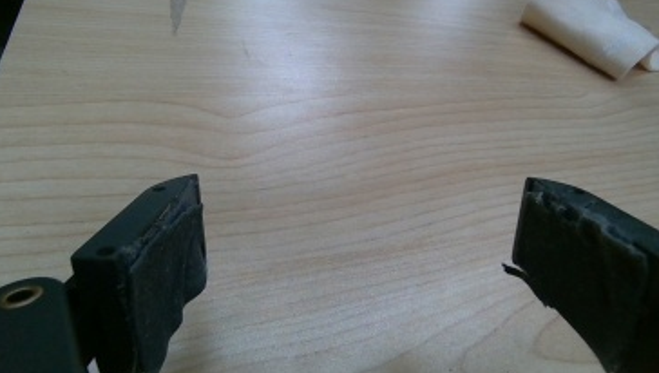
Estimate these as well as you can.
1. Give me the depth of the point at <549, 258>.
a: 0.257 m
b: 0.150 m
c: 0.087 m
c
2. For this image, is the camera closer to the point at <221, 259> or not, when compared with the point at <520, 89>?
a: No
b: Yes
b
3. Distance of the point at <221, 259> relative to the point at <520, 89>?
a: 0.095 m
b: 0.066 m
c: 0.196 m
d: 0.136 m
c
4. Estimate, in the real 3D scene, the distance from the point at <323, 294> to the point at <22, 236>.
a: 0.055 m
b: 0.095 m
b
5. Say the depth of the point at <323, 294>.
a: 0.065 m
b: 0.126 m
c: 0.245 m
b
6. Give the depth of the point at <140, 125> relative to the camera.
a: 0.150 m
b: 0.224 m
a
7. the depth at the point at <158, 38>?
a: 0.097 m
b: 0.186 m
b
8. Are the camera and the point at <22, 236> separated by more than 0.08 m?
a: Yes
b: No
a
